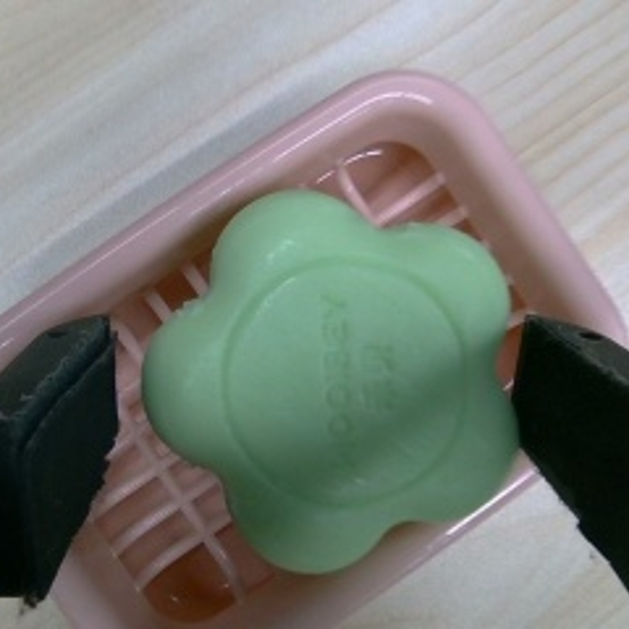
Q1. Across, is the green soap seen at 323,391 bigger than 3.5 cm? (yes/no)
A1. Yes

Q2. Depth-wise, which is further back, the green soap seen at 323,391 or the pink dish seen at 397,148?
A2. The pink dish

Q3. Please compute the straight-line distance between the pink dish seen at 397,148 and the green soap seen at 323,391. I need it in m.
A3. About 0.064 m

